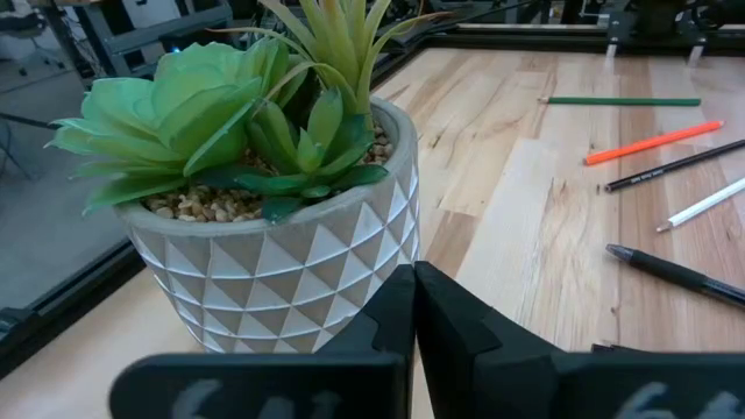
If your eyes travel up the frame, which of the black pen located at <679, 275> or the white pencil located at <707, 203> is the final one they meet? the white pencil
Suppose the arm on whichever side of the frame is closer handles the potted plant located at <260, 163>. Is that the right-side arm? no
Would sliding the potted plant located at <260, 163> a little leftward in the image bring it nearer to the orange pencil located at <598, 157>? no
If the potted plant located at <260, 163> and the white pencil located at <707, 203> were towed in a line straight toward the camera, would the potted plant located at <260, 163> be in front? yes
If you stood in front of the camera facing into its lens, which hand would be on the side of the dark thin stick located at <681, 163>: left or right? left
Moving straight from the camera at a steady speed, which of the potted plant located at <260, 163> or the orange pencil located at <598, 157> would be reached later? the orange pencil
